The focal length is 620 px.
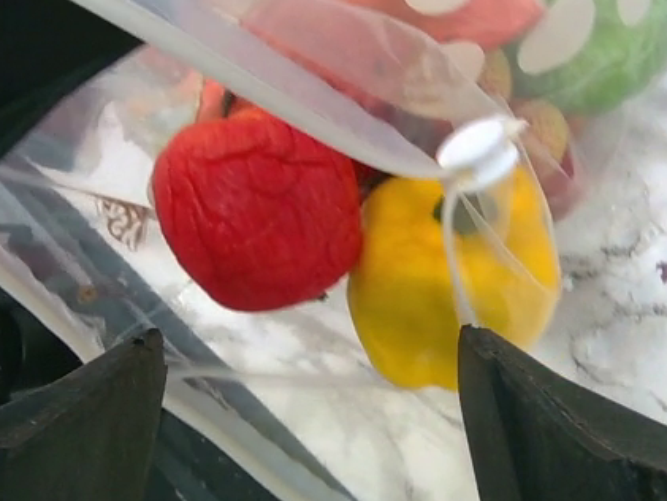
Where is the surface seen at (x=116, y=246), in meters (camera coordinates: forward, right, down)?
(0.456, -0.159, -0.003)

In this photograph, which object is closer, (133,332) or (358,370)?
(358,370)

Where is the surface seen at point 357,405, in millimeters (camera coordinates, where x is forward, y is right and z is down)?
(367, 14, 92)

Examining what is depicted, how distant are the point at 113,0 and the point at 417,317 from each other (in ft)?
0.395

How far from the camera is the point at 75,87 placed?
0.129 m

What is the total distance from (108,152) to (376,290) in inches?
13.19

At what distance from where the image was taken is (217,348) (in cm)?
41.3

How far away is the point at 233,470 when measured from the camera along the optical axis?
0.406m

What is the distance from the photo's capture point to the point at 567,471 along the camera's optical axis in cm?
7.9

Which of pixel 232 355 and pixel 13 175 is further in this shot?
pixel 13 175

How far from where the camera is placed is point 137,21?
111 mm

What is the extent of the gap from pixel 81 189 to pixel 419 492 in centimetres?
32.7

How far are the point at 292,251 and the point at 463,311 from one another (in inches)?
2.13

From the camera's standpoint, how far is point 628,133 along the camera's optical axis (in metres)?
0.304

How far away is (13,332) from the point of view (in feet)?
1.295

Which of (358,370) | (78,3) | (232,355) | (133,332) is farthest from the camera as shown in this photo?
(133,332)

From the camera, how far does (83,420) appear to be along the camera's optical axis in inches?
3.91

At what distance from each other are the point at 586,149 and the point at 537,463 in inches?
10.05

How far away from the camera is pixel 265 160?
17.1cm

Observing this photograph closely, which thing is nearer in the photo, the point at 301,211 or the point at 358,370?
the point at 301,211

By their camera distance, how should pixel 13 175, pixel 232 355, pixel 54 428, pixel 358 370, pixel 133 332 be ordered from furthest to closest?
pixel 13 175, pixel 133 332, pixel 232 355, pixel 358 370, pixel 54 428

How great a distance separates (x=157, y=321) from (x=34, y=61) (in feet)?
1.106

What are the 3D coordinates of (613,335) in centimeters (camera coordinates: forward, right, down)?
(30.5, 13.9, 4.2)
